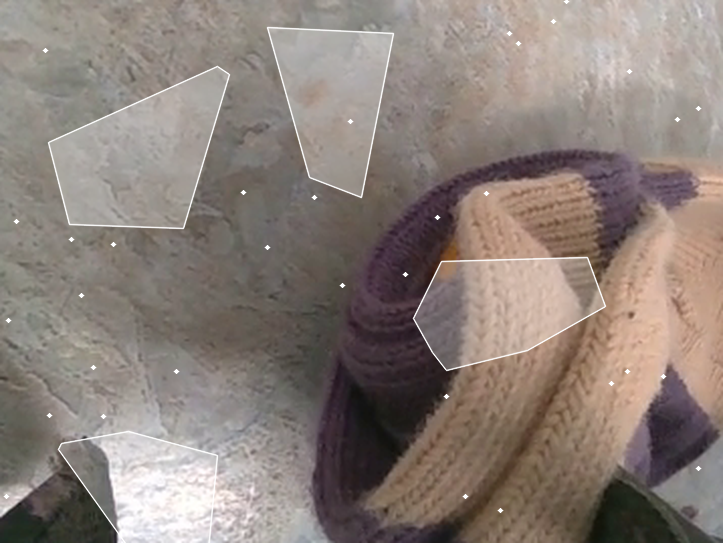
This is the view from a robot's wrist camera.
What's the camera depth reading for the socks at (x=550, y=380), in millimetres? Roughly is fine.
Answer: The distance from the camera to the socks at (x=550, y=380) is 94 mm.
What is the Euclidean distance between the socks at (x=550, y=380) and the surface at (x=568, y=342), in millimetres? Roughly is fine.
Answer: A string stretched from the socks at (x=550, y=380) to the surface at (x=568, y=342) would measure 6 mm.
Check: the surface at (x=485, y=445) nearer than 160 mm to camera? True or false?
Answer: true
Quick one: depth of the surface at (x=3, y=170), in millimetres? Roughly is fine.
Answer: From the viewpoint of this photo, the surface at (x=3, y=170) is 94 mm away.
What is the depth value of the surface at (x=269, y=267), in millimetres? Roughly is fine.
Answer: The surface at (x=269, y=267) appears at a camera distance of 120 mm.
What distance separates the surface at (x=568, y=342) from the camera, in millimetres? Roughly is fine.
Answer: In this image, the depth of the surface at (x=568, y=342) is roughly 97 mm.
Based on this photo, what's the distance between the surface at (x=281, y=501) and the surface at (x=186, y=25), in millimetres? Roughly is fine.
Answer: The vector from the surface at (x=281, y=501) to the surface at (x=186, y=25) has a length of 77 mm.
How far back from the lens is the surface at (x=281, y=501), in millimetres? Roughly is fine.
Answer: The estimated depth of the surface at (x=281, y=501) from the camera is 131 mm.
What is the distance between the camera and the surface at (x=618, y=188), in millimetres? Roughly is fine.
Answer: From the viewpoint of this photo, the surface at (x=618, y=188) is 118 mm away.
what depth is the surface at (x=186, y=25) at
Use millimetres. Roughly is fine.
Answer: The camera sees the surface at (x=186, y=25) at a depth of 104 mm.
